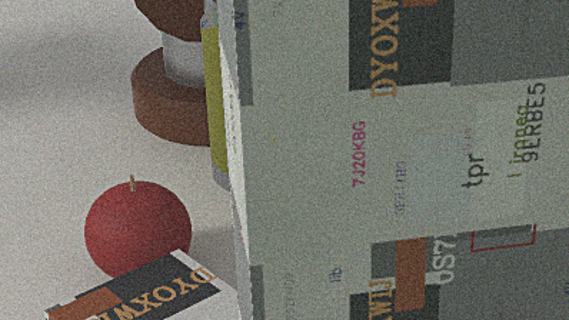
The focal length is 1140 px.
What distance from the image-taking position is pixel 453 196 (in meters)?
0.394

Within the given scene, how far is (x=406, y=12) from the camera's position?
1.171 ft

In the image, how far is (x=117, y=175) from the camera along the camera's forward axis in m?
0.796

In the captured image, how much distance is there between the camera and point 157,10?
783 millimetres

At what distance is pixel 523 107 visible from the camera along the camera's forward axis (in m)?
0.381

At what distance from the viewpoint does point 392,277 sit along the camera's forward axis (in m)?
0.407

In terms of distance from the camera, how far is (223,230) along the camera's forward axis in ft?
2.398

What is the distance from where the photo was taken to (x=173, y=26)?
788 millimetres

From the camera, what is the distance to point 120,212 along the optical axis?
65.5 cm
